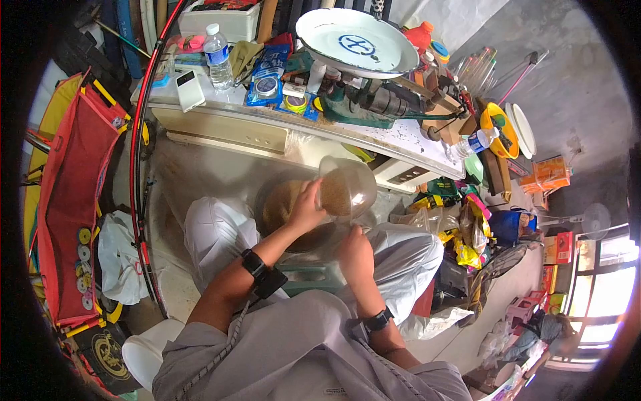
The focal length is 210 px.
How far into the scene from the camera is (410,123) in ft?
2.060

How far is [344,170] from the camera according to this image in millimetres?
518

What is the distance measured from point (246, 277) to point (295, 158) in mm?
580

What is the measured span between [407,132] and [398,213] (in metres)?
0.508

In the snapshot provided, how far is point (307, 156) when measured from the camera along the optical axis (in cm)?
85.3

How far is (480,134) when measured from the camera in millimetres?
526

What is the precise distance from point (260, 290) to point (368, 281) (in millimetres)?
214

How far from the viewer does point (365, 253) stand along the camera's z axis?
390 millimetres

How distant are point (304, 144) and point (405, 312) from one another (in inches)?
29.67

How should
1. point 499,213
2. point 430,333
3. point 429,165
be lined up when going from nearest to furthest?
point 429,165, point 430,333, point 499,213

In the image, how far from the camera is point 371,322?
13.44 inches

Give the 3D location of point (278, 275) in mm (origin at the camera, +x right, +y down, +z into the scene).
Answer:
(-107, 157, 374)

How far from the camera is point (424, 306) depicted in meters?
0.801

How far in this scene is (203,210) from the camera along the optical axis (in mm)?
380

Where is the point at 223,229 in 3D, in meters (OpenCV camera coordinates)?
(-0.233, 0.070, 0.392)

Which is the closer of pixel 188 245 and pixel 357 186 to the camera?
pixel 188 245

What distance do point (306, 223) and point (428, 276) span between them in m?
0.365

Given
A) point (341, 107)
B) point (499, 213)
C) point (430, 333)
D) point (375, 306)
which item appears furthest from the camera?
point (499, 213)

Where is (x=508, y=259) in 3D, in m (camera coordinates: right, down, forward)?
(1.513, 0.542, 1.190)

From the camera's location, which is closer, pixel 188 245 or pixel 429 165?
pixel 188 245

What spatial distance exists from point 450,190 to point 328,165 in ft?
2.458

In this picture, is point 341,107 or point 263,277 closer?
point 263,277

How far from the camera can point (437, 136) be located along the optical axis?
606 mm
